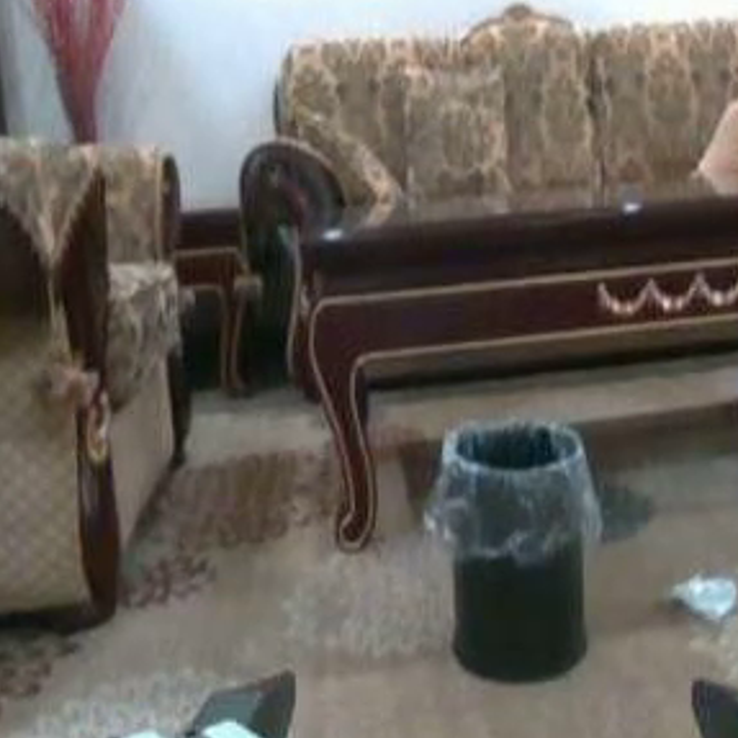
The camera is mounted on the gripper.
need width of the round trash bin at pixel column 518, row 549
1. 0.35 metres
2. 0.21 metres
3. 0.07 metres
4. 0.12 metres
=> 2
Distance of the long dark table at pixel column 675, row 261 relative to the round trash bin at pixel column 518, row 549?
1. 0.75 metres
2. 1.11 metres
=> 1
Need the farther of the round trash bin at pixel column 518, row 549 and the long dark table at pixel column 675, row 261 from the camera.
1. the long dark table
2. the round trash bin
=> 1
